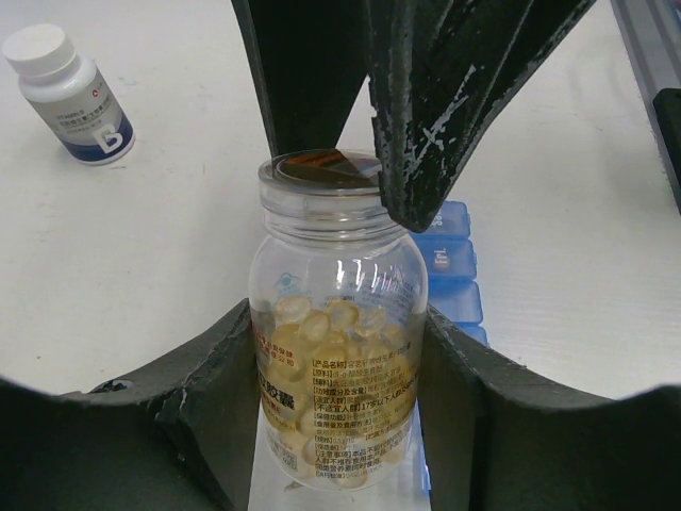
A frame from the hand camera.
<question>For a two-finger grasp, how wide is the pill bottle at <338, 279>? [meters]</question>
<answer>0.047 meters</answer>
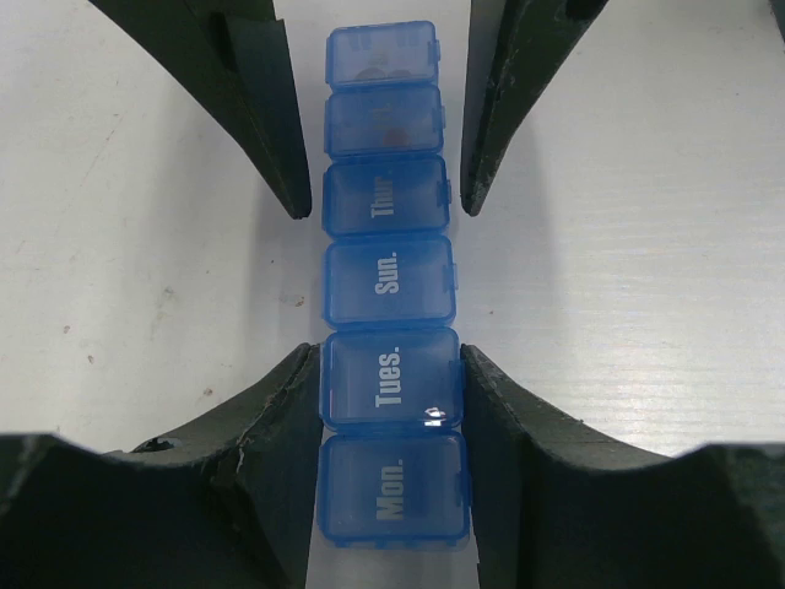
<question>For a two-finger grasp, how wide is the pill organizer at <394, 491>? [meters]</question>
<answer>0.027 meters</answer>
